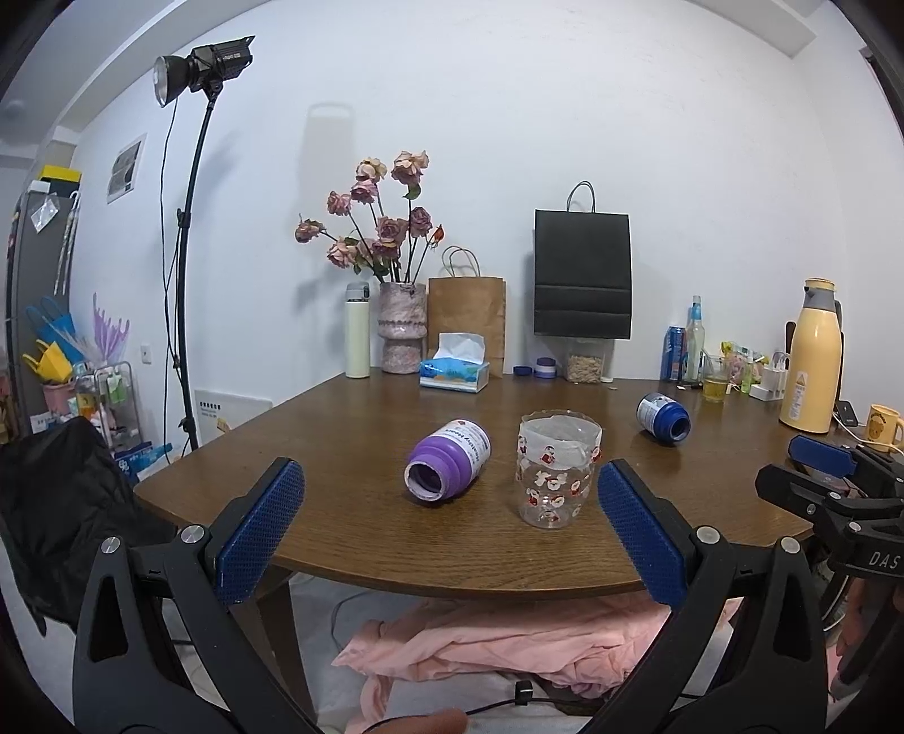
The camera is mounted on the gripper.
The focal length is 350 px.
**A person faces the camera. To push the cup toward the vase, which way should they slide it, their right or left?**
right

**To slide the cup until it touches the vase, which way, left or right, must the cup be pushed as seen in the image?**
left

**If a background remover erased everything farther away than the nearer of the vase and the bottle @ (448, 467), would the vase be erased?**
yes

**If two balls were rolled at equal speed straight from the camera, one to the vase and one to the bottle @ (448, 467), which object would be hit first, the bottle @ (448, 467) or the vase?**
the bottle

